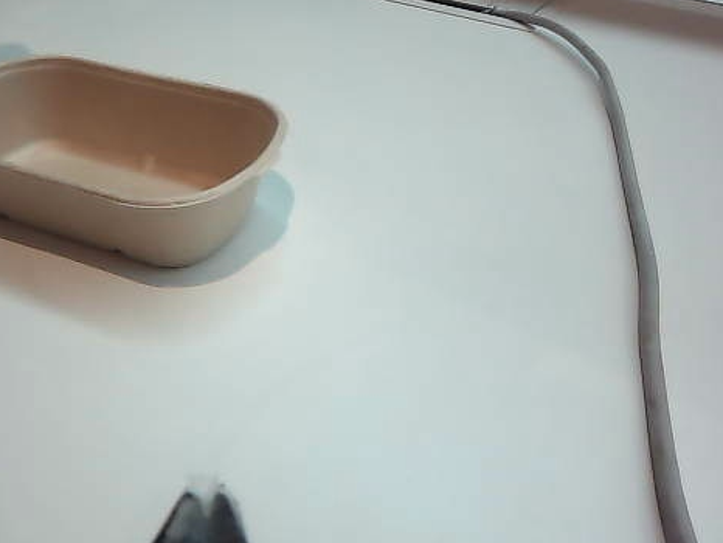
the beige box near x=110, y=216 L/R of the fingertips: Left
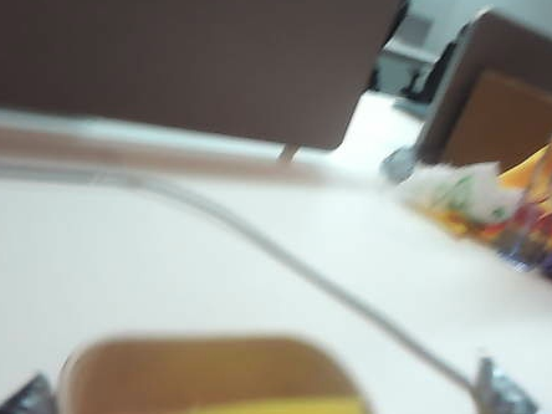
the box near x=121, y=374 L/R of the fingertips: Left
